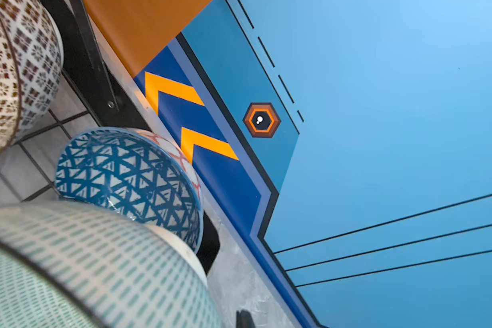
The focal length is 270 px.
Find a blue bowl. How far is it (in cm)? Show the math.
Pixel: (126, 180)
Edges: (65, 147), (202, 205)
Span in the image = sqrt((202 - 65)**2 + (205 - 147)**2) = 149 px
True span ~ 9.7 cm
Depth = focal length * true span / span in the image = 270 * 9.7 / 149 = 17.6 cm
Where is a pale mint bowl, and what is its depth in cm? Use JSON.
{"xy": [39, 313], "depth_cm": 11.6}
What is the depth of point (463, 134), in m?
0.270
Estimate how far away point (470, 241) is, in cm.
31.6
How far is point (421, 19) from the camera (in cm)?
24.1
